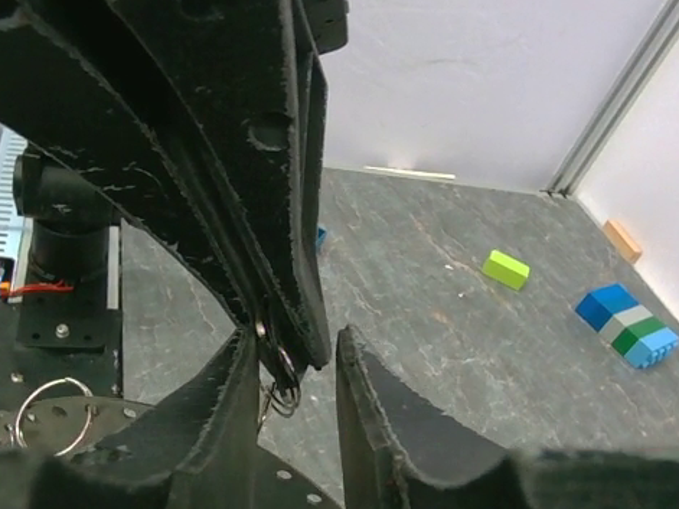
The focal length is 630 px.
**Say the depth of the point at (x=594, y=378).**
approx. 68.8 centimeters

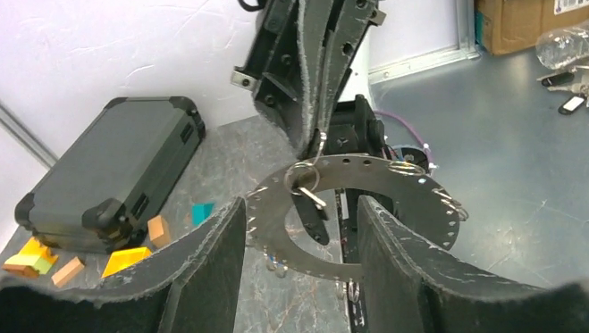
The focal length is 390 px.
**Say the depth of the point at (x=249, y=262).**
approx. 57.4 centimeters

